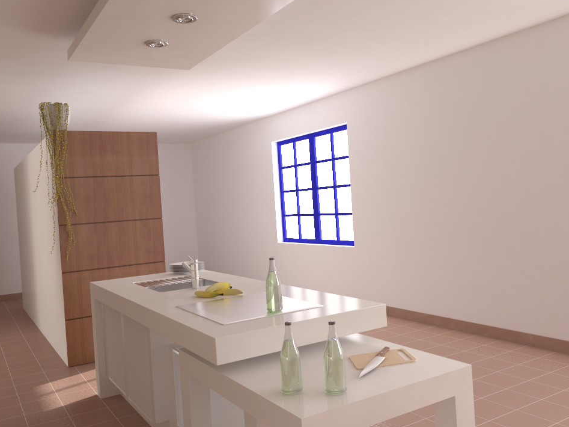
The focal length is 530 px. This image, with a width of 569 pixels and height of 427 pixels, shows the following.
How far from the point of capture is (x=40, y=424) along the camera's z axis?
3289 mm

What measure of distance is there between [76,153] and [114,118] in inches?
98.0

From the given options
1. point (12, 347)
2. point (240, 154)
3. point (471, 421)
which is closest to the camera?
point (471, 421)

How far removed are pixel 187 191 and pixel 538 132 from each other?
7038mm

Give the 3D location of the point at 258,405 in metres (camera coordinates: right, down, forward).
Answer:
(-0.09, 0.64, 1.77)

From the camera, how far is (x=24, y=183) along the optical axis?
6472 millimetres

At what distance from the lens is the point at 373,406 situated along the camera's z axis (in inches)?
66.5

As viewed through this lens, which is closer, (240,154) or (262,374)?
(262,374)

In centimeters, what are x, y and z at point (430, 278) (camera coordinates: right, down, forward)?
(141, 62, 517)

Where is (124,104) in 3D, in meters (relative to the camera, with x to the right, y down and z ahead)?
(-1.83, -1.24, 6.04)

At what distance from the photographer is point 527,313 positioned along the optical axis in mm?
4307

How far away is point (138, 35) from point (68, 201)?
1846 mm

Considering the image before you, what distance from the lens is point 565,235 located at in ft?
13.1

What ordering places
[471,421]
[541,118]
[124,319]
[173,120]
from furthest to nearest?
[173,120] > [541,118] > [124,319] > [471,421]

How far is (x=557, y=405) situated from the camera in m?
3.11

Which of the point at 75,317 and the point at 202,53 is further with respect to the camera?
the point at 75,317

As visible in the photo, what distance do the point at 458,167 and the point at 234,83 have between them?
7.59ft

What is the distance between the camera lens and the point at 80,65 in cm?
435

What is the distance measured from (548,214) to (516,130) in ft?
2.36

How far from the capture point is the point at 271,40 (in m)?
4.01

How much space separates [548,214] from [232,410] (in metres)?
3.05

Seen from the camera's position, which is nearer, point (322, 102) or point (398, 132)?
point (398, 132)

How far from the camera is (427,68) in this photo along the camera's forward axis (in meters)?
5.02
